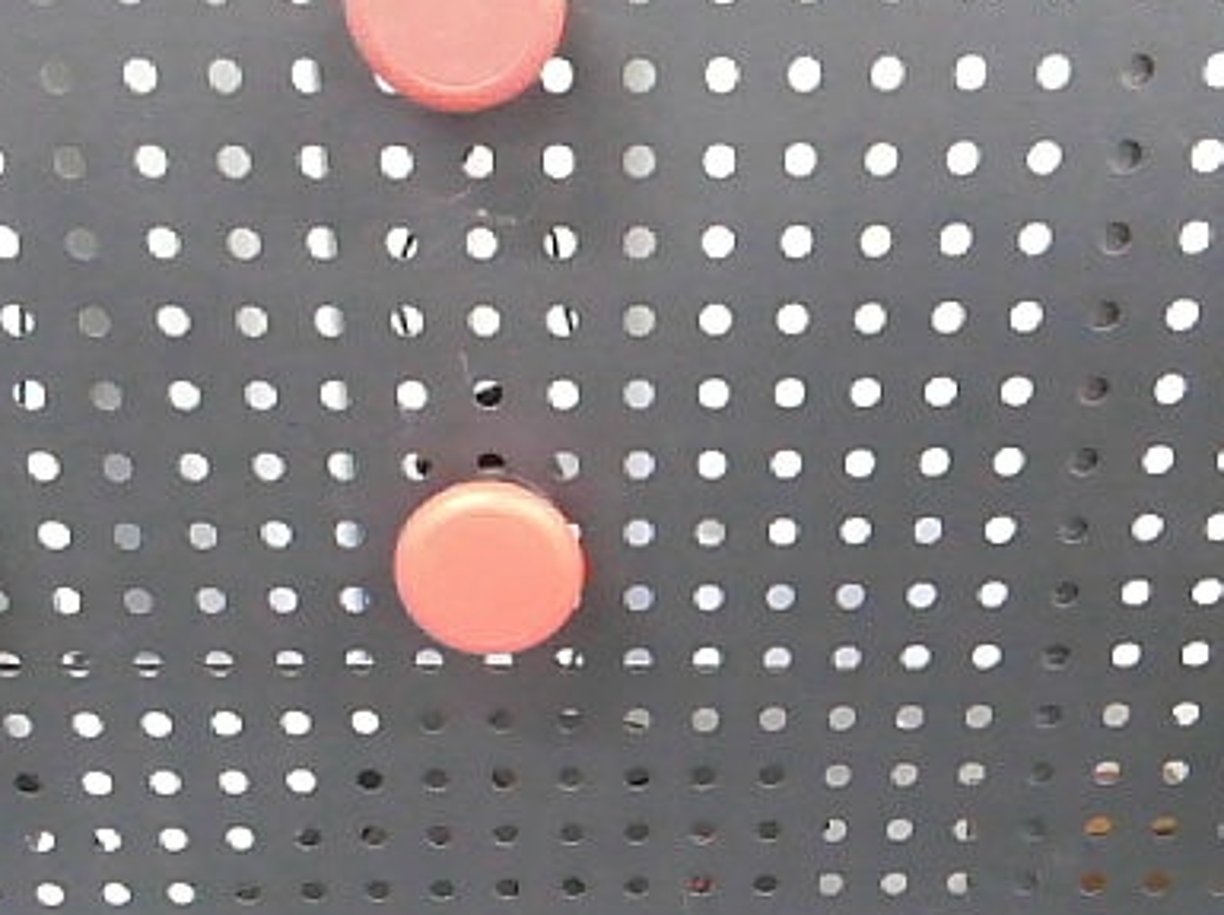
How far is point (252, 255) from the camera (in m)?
0.31
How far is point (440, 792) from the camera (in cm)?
37.0
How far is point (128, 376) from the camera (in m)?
0.32
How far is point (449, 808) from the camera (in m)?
0.37
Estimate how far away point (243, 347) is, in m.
0.32
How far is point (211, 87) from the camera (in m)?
0.30
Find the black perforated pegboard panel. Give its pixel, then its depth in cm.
(370, 649), 35.3 cm
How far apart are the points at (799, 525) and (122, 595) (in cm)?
14.9
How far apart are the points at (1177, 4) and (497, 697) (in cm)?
19.9
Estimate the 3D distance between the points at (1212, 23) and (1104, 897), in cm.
20.2
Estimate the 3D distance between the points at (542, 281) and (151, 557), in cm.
10.5
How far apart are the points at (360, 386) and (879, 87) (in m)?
0.12
